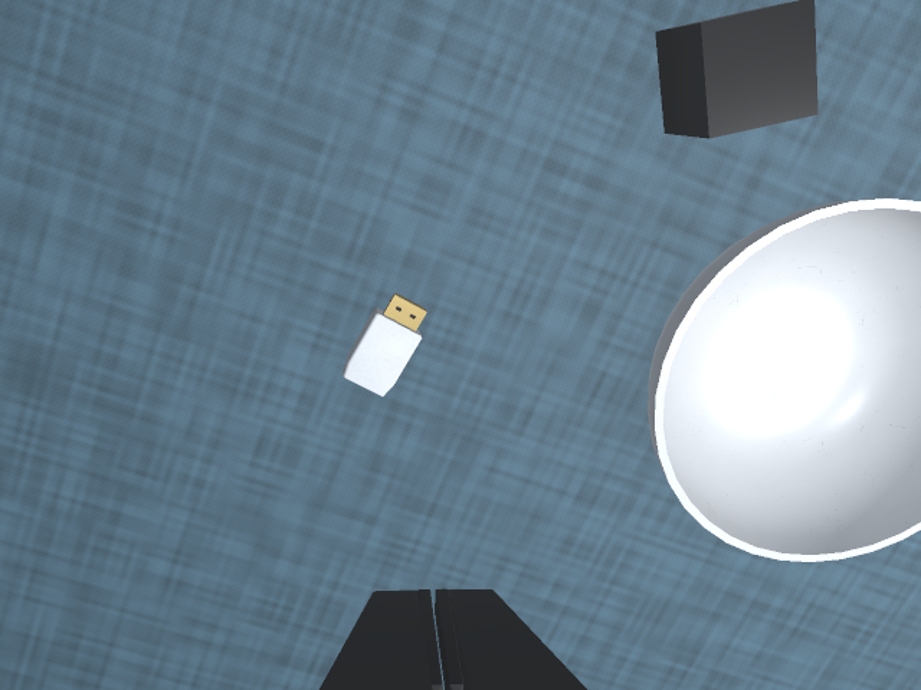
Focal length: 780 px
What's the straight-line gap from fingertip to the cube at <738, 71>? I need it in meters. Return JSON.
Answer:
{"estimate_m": 0.206}
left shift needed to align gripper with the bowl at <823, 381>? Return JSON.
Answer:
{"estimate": false}
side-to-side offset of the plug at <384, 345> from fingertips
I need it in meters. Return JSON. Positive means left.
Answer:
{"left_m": 0.002}
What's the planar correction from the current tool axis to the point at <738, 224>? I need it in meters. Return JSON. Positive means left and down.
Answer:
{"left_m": -0.133, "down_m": -0.017}
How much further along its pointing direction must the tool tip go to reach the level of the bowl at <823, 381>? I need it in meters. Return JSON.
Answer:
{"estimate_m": 0.186}
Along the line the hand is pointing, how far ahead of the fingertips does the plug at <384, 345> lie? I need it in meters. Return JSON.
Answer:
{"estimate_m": 0.175}
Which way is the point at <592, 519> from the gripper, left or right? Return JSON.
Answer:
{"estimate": "right"}
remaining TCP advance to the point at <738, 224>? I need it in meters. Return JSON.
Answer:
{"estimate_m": 0.192}
